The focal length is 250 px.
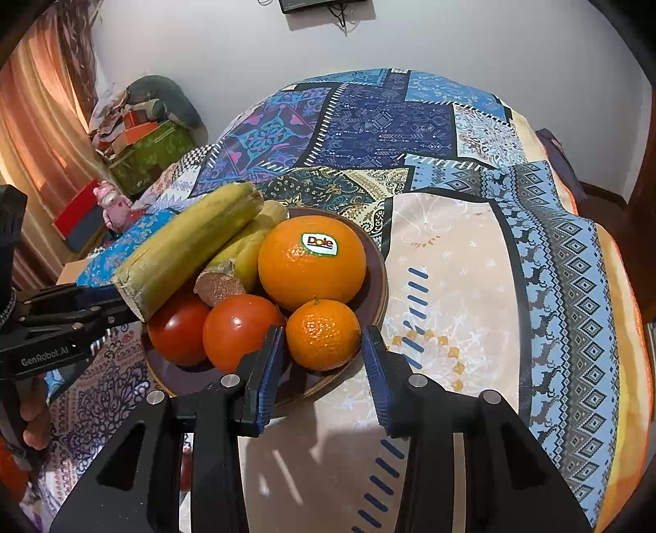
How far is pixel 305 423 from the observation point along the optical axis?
0.118 metres

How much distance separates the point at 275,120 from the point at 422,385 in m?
0.478

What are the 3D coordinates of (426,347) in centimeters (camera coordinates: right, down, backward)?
(5.9, 4.2, -12.9)

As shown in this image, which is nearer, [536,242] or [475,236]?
[536,242]

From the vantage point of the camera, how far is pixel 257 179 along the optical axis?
32.3 centimetres

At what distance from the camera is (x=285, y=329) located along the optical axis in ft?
0.429

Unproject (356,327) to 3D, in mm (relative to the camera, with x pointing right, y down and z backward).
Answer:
(18, 28, -125)

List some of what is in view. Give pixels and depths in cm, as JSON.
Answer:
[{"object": "purple plate", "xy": [375, 271], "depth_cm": 16.6}, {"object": "pink toy", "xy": [109, 201], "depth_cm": 67.5}, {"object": "patchwork blue cloth", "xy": [472, 267], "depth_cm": 14.1}]

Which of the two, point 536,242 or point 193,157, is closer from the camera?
point 536,242

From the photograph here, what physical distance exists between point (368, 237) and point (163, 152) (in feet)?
4.993

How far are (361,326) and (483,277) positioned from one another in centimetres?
8.2

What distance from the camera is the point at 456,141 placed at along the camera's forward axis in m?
0.272

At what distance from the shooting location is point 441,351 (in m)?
0.123

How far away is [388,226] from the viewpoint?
198 millimetres

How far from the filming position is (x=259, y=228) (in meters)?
0.177

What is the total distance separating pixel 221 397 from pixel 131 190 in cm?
173.9

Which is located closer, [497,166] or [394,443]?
[394,443]

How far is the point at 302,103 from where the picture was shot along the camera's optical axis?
1.321 feet
